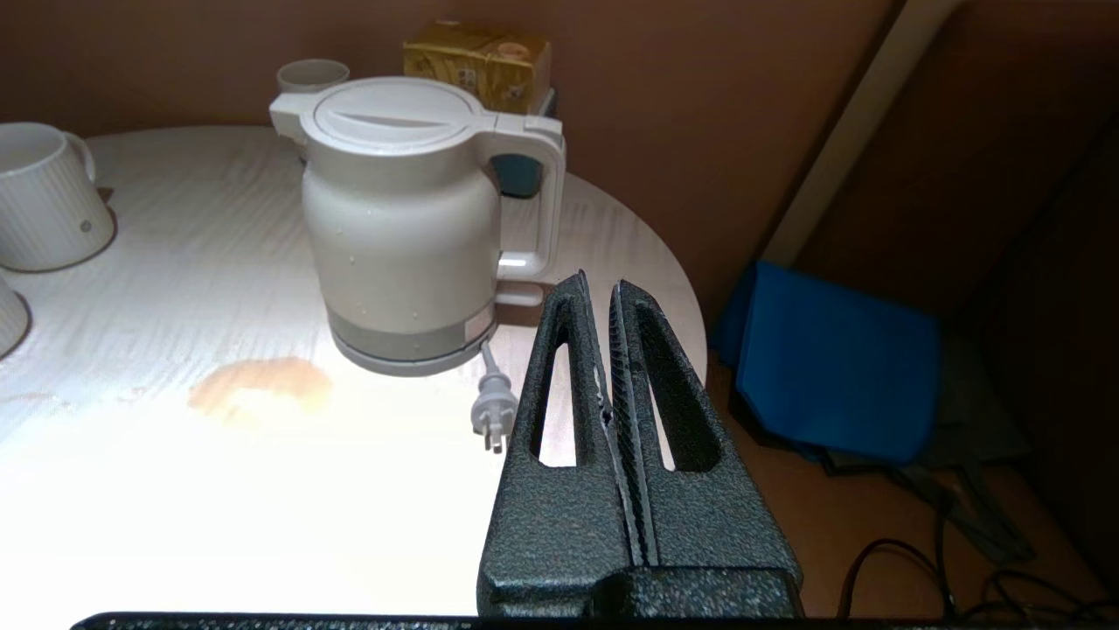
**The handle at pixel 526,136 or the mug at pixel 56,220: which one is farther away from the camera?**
The mug

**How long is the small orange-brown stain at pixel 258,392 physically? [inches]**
~4.0 inches

